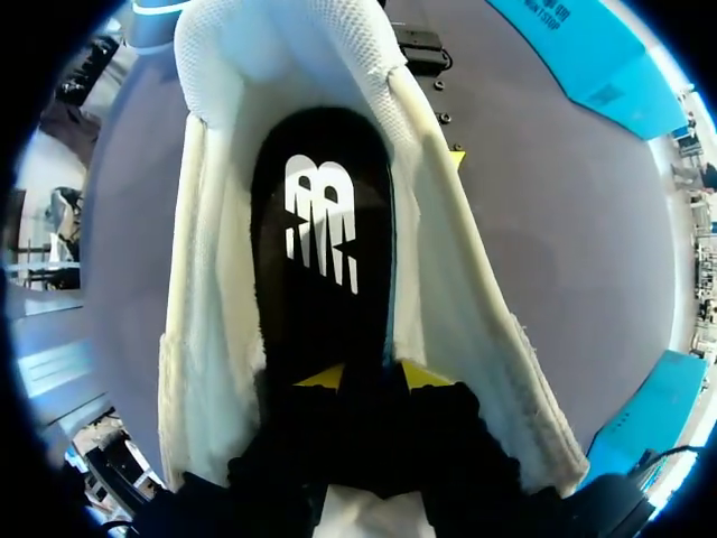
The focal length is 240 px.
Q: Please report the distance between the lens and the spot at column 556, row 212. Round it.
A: ~13 centimetres
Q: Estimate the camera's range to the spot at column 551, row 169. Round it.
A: ~13 centimetres
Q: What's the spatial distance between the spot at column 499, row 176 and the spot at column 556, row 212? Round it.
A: ~6 centimetres
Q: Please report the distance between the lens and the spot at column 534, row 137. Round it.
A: ~13 centimetres
